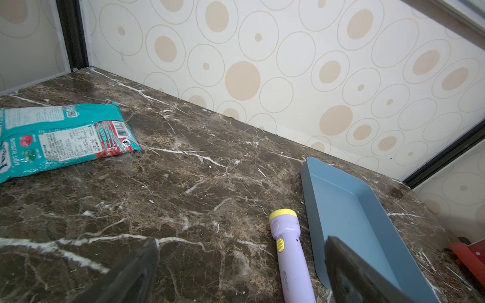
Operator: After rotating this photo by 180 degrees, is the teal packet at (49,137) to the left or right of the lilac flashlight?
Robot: right
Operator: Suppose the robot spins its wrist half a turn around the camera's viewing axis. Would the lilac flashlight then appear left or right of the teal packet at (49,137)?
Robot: left
